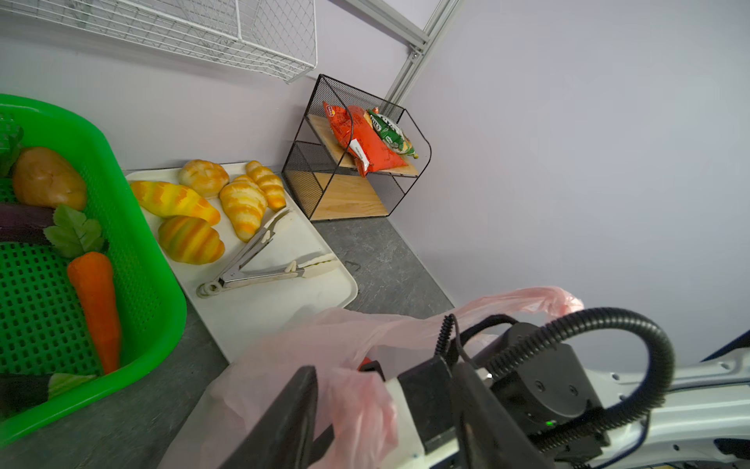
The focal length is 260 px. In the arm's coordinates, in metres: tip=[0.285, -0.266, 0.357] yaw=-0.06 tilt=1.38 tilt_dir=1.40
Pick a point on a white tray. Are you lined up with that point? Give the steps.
White tray: at (246, 313)
Going straight down, the gripper lands: below the image
Gap right in the image: about -0.041 m
Gap up in the image: about 0.204 m
Image right, in the arm's axes = (cos(yaw), sin(yaw)) = (cos(-0.06), sin(-0.06)) = (0.998, -0.060)
Image up, in the arm's axes = (-sin(yaw), cos(yaw)) = (0.060, 0.998)
Move = gap right * image right + gap up * image up = -0.041 * (0.998, -0.060) + 0.204 * (0.060, 0.998) = (-0.029, 0.206) m
Goal = tip + move = (0.285, -0.266) + (-0.029, 0.206) = (0.256, -0.060) m
Length of the move = sqrt((-0.029)^2 + 0.206^2) = 0.208 m
Lined up (within 0.02 m)? 0.208 >= 0.02, so no
